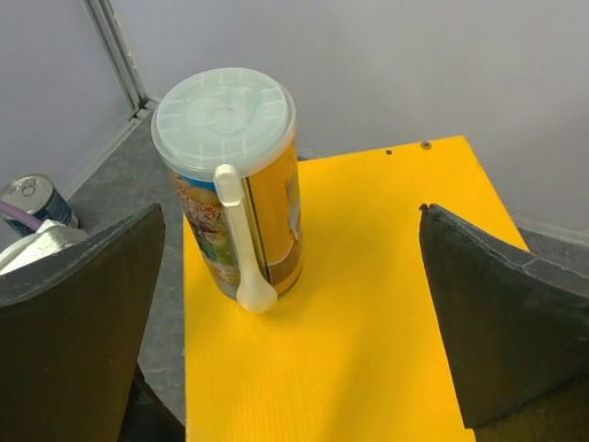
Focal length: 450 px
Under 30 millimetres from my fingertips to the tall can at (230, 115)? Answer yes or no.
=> no
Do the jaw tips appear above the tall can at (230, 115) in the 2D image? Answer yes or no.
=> no
